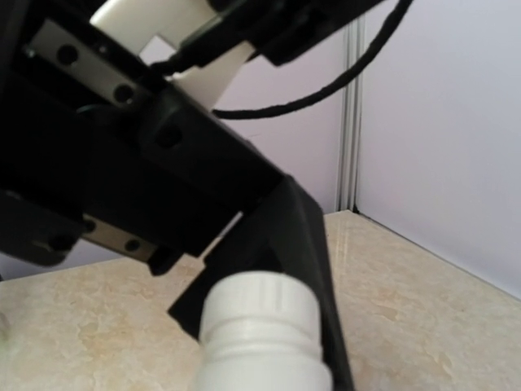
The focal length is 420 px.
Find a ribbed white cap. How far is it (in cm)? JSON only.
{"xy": [260, 305], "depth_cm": 9.1}
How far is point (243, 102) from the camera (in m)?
0.781
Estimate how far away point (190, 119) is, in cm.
11.2
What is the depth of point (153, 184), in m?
0.129
